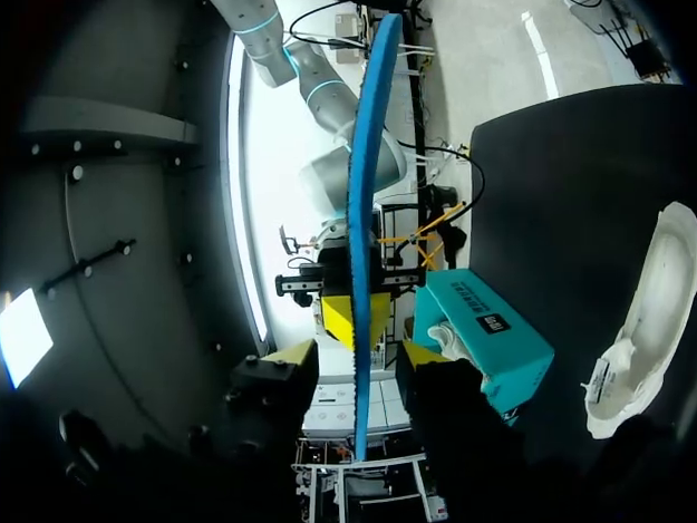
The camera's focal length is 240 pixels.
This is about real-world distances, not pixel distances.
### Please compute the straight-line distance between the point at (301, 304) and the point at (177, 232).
Approximately 192.0 cm

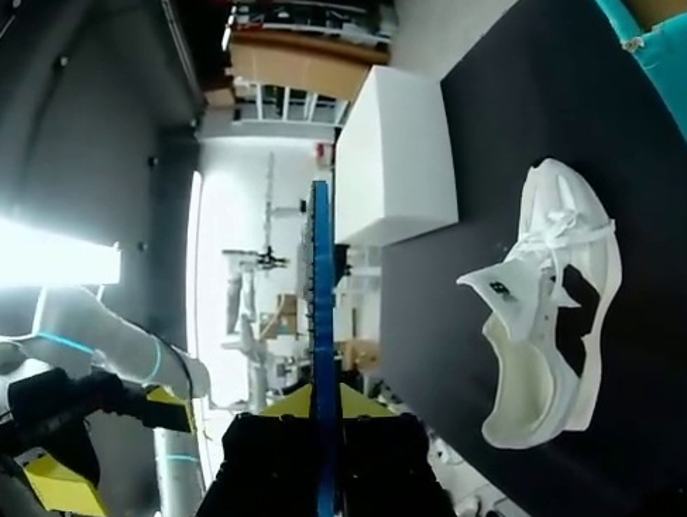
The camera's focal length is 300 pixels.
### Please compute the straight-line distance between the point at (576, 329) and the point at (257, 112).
Approximately 532.1 cm

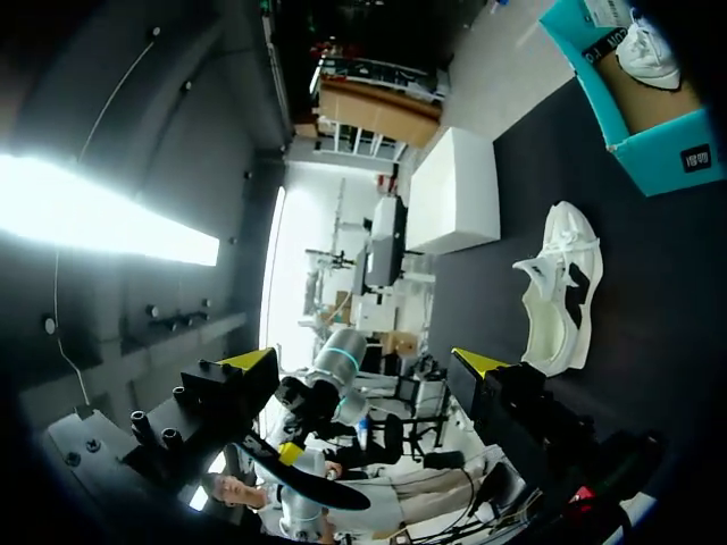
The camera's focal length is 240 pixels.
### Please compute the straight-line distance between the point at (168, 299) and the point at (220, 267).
Approximately 161.4 cm

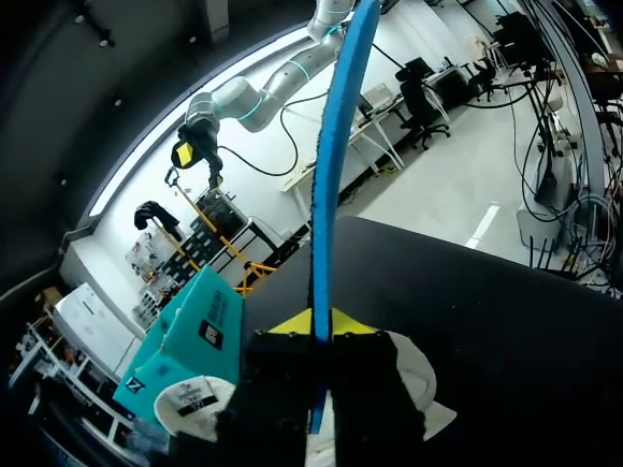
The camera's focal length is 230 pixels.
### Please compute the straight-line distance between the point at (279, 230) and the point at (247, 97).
Approximately 273.0 cm

